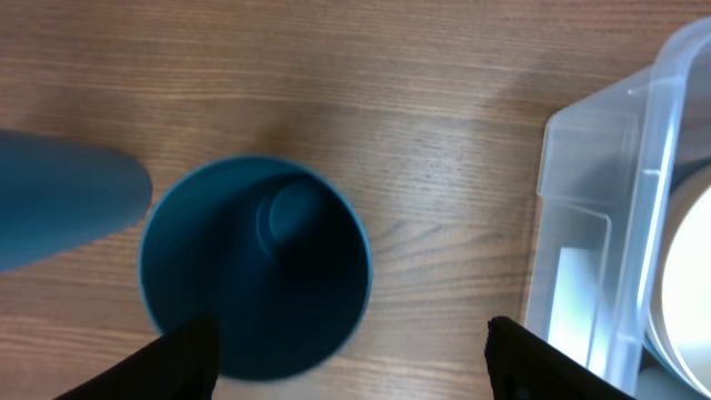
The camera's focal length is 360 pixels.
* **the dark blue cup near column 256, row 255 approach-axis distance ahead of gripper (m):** 0.154
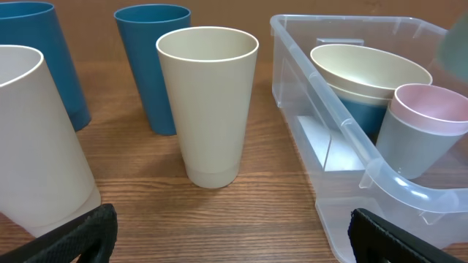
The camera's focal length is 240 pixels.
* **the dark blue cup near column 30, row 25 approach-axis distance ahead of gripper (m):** 0.212
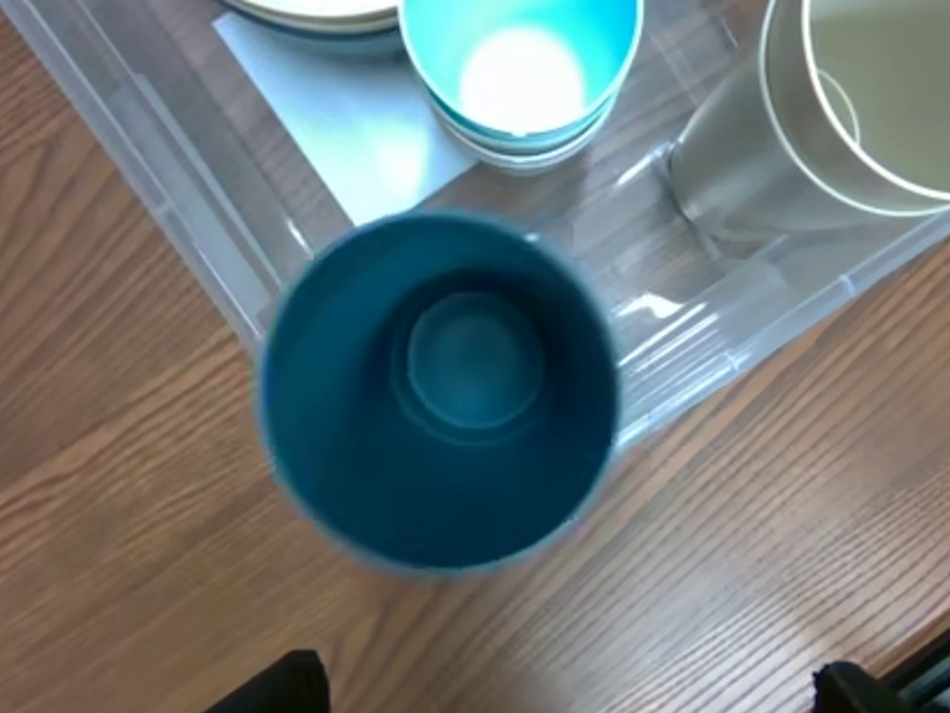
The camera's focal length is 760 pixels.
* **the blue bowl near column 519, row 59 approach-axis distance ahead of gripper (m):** 0.241
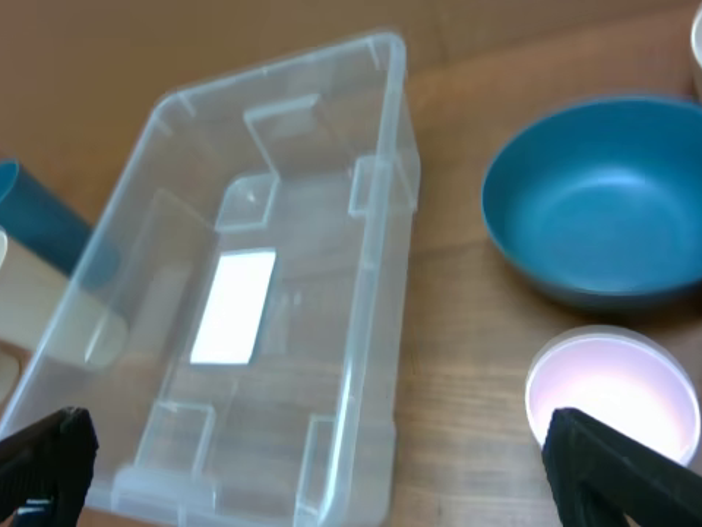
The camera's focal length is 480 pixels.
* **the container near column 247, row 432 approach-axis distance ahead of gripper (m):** 0.237
